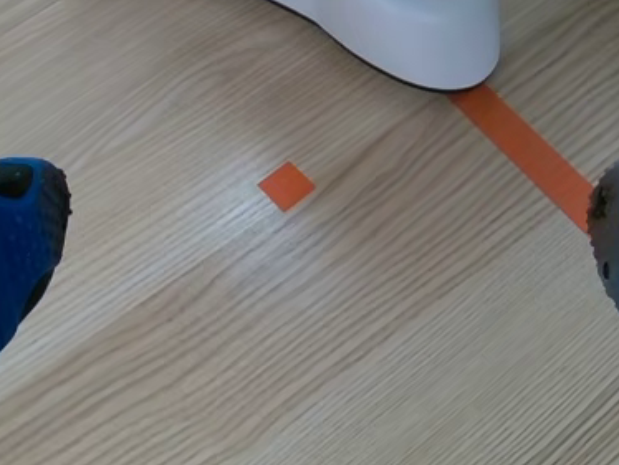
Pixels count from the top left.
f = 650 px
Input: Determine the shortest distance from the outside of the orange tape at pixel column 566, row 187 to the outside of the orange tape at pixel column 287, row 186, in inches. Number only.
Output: 3.1
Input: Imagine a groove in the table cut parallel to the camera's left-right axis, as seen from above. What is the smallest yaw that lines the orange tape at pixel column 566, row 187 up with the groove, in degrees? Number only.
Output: 52
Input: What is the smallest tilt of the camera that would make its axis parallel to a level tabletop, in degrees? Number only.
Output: 70
